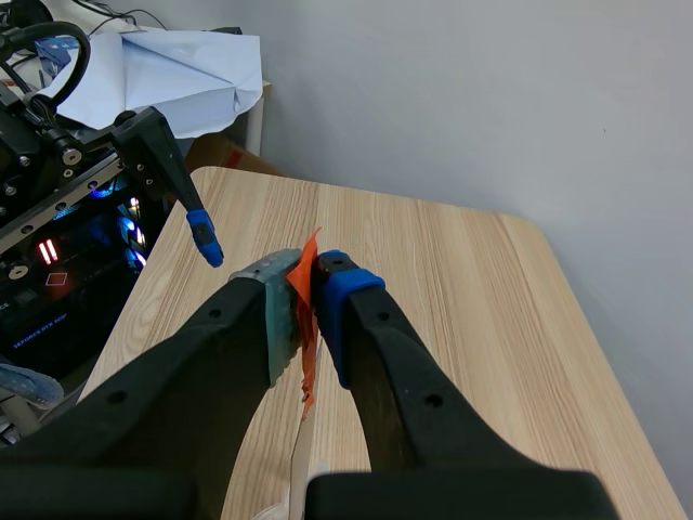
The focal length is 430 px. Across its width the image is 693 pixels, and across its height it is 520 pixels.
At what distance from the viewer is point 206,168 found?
67.4 cm

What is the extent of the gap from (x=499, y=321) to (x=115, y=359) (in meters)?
0.456

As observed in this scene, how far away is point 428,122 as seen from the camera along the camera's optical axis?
771mm

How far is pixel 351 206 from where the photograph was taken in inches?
26.75

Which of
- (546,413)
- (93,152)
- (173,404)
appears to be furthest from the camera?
(546,413)

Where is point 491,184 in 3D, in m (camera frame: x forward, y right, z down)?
(0.760, 0.248, -0.131)

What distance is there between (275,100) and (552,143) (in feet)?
1.953

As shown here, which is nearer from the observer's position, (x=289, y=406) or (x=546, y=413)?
(x=289, y=406)

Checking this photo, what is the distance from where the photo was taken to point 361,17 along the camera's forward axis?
0.744 meters

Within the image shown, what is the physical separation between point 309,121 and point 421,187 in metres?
0.296

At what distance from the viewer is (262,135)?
3.409 ft

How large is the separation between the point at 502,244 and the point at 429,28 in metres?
0.372

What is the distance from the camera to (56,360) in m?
1.036

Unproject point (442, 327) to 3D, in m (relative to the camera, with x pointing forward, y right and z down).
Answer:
(0.536, 0.113, 0.088)

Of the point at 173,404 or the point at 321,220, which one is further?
the point at 321,220

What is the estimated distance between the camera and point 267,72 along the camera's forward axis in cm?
92.4

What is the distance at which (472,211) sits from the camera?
2.417 ft

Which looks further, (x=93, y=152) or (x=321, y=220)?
(x=321, y=220)

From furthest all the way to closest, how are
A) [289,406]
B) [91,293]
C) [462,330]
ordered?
1. [91,293]
2. [462,330]
3. [289,406]

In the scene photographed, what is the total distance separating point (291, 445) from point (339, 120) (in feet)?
2.205

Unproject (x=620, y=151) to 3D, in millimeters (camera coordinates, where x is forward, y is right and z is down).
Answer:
(617, 395, -157)

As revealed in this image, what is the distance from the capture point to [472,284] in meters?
0.605

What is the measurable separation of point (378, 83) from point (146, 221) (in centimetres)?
72.6
